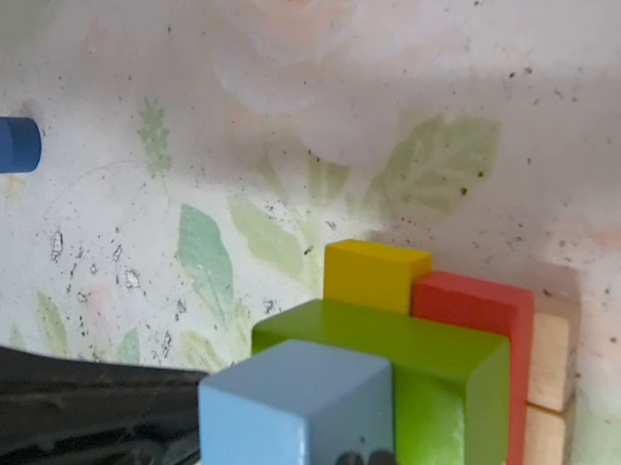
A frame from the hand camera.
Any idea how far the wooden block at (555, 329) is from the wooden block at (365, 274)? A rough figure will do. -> about 0.05 m
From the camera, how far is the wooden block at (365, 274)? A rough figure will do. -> about 0.16 m
